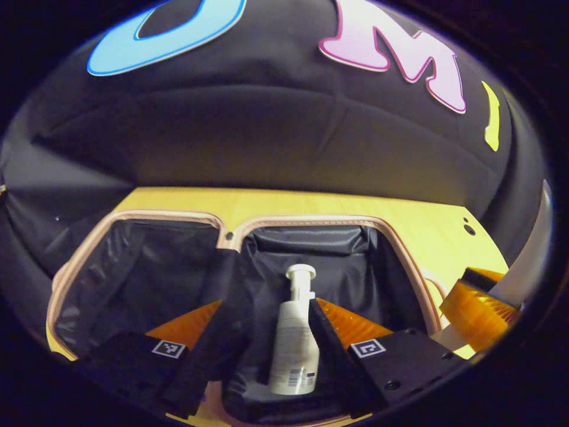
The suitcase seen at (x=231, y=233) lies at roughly 9.7 in from the camera.
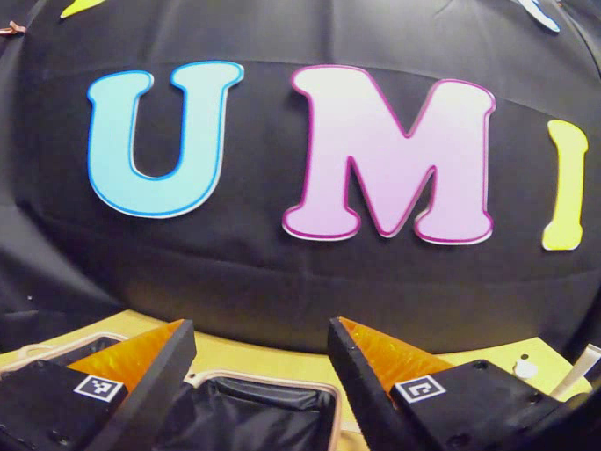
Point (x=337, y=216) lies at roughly 16.9 in from the camera.
